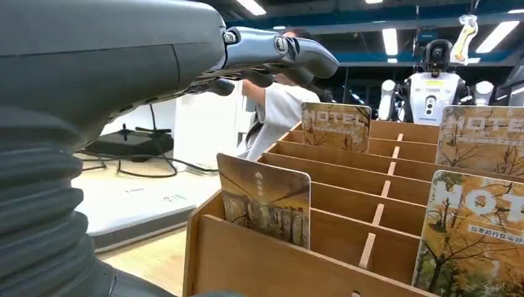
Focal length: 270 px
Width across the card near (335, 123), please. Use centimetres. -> 3.1 cm
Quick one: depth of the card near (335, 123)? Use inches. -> 7.1 in
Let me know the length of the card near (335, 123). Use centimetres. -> 4.5 cm
